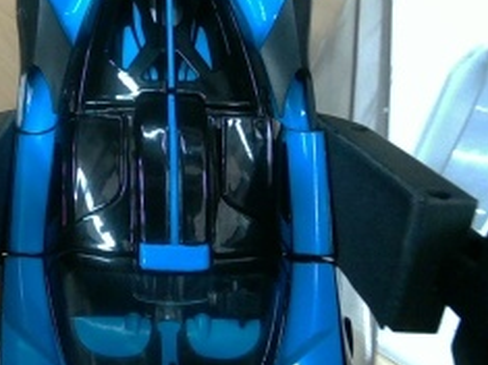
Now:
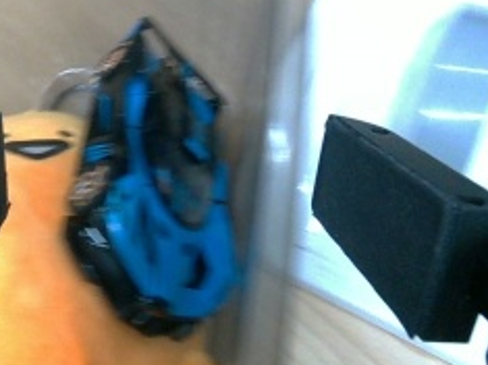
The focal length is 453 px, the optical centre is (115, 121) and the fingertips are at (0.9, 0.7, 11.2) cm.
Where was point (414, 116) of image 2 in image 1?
[452, 157]
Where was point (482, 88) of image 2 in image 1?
out of view
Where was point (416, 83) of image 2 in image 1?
[451, 123]
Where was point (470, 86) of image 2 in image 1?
out of view
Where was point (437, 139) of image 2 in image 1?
[473, 182]
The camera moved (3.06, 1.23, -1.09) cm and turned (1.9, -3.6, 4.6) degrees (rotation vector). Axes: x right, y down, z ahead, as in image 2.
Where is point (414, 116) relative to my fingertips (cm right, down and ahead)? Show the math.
Match in image 1: (452, 157)
Lens distortion: small
With the camera's turn undone = (452, 157) rotated by (-1.9, 3.6, -4.6) degrees = (502, 145)
Shift in x = 502 - 414 = 88 px
Pixels from centre = 502 - 115 = 387 px
Depth = (focal length * move right - pixels from centre * move ahead) / shift = (453 * 3.06 - 387 * (-1.09)) / 88 = (1386.18 - (-421.83)) / 88 = 1808.01 / 88 = 20.5 cm
Right of the camera = (x - centre x) * depth / focal length = (414 - 115) * 20.5 / 453 = 13.5 cm
Down from the camera = (y - centre y) * depth / focal length = (116 - 121) * 20.5 / 453 = -0.2 cm
From the fingertips = (right, down, depth) - fingertips = (13.5, -0.2, 20.5) - (0.9, 0.7, 11.2) = (12.6, -0.9, 9.3) cm
If I closed now, would that point be between the fingertips? no
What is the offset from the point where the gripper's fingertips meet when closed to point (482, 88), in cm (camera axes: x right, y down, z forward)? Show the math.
Match in image 1: out of view, so can't triangulate
Estimated depth: about 19.8 cm
Right of the camera: about 16.2 cm
Down from the camera: about -1.5 cm
From the fingertips = (right, down, depth) - fingertips = (16.2, -1.5, 19.8) - (0.9, 0.7, 11.2) = (15.3, -2.2, 8.6) cm
If I closed now, would that point be between the fingertips? no
